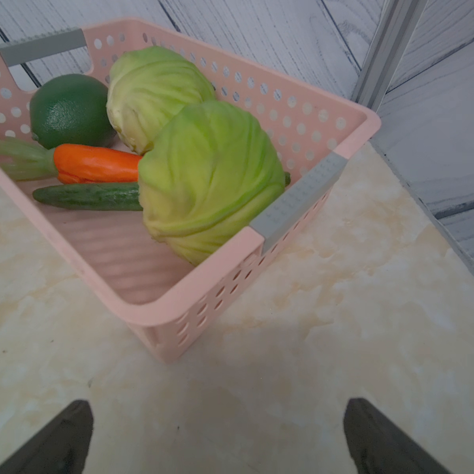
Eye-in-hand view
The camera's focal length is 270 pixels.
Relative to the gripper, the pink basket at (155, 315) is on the left.
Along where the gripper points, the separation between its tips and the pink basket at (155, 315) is 8 millimeters.
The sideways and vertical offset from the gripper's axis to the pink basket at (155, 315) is 22 millimeters left and 27 millimeters up.
